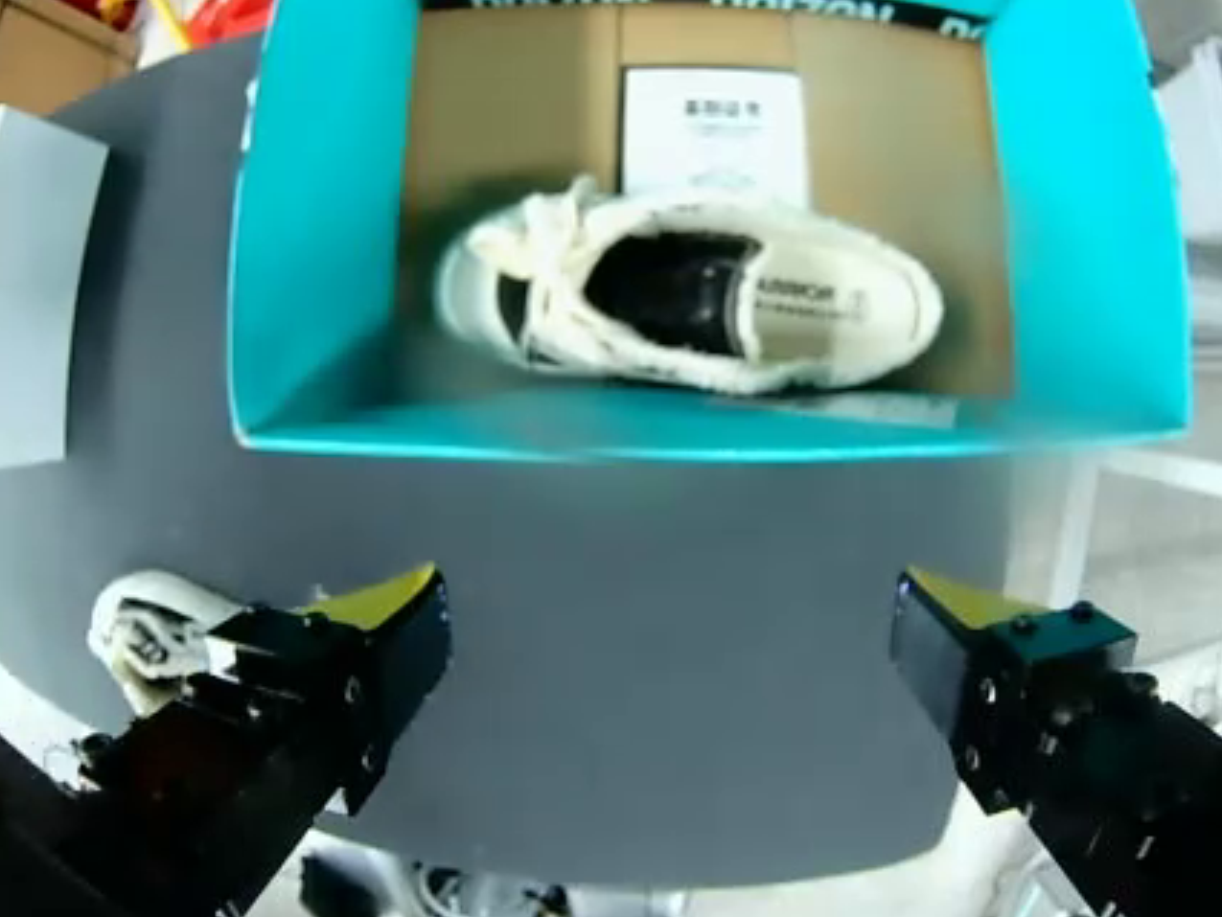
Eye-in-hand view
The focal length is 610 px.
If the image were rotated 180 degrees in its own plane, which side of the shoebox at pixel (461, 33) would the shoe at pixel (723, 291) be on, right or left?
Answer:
left
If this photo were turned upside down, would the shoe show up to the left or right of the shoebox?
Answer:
left
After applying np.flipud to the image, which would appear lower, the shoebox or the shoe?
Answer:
the shoebox
